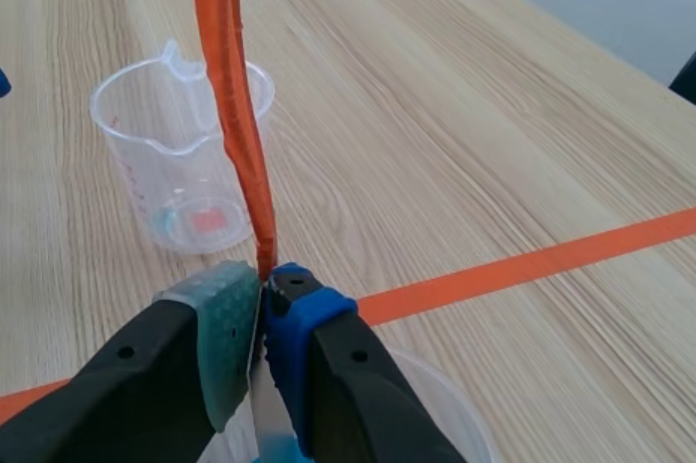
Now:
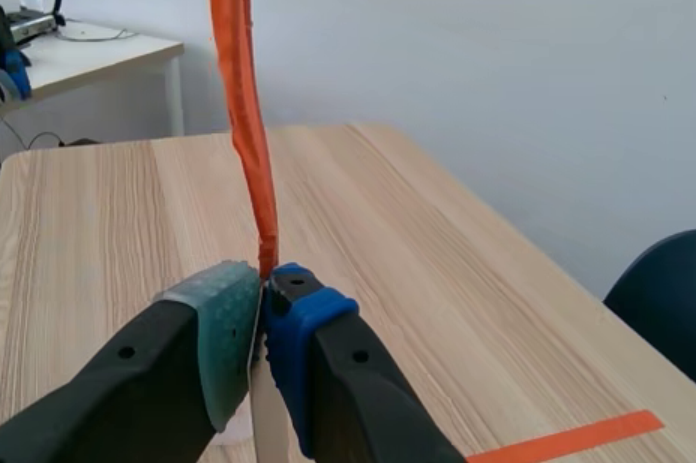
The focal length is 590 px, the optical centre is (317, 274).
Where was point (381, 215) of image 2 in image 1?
[389, 8]
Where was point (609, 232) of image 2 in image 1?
[652, 45]
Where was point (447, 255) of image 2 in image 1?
[473, 45]
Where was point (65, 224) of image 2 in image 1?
[4, 34]
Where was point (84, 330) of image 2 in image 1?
[28, 142]
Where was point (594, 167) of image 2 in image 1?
out of view
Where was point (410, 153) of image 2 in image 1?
out of view
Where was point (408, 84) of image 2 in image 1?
out of view
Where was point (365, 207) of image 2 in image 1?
[369, 1]
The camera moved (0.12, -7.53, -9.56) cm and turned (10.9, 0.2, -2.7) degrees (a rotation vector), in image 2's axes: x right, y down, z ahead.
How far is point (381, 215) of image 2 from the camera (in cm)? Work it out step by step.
Same point in image 1: (389, 8)
Lens distortion: small
Corrected for the turn = (389, 8) rotated by (-10.9, -0.2, 2.7) degrees = (392, 137)
Parallax in y = 137 - 215 = -78 px
Pixels from centre = 137 - 274 = -137 px
Depth = (focal length * move down - pixels from centre * move ahead) / parallax = (590 * (-7.53) - (-137) * (-9.56)) / (-78) = (-4442.7 - 1309.72) / (-78) = -5752.42 / (-78) = 73.7 cm
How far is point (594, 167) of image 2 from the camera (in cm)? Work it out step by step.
Same point in image 1: out of view, so can't triangulate
Depth by eye ≈ 95.5 cm
